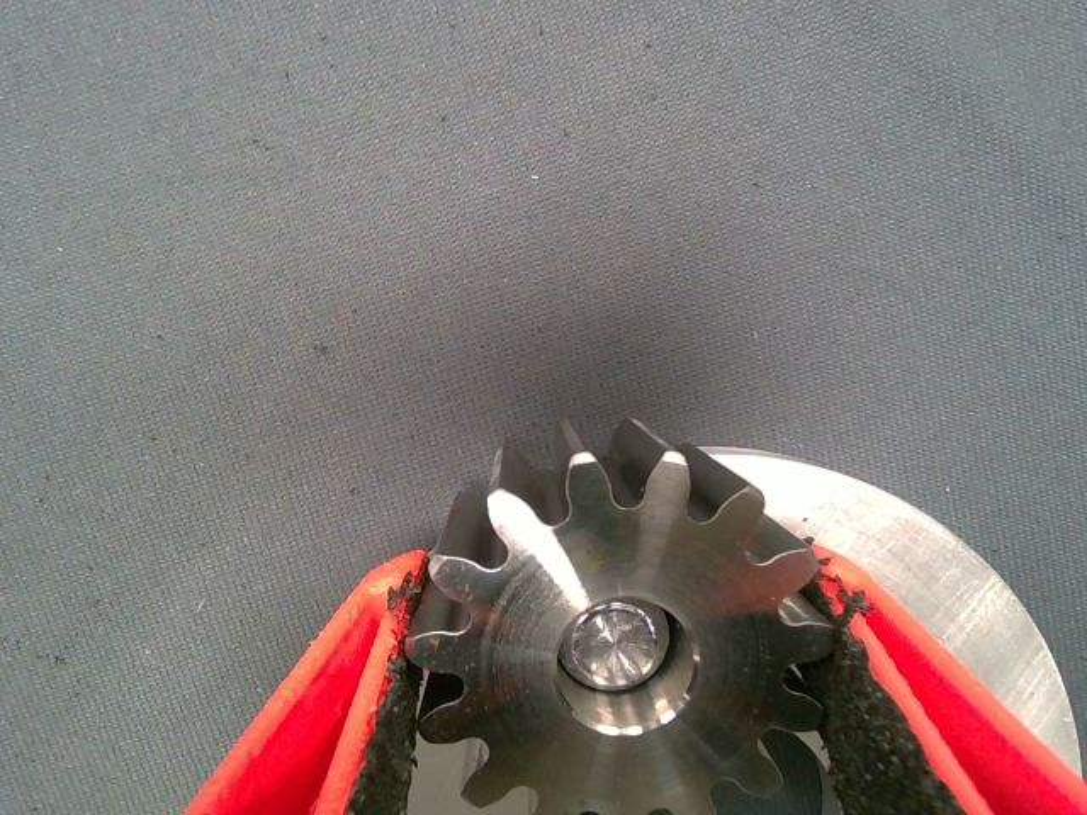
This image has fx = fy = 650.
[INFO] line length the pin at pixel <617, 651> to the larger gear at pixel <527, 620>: 1.2 cm
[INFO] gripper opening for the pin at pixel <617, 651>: 1.3 cm
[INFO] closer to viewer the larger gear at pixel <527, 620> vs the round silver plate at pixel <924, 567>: the larger gear
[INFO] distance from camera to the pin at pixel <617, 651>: 7.6 cm
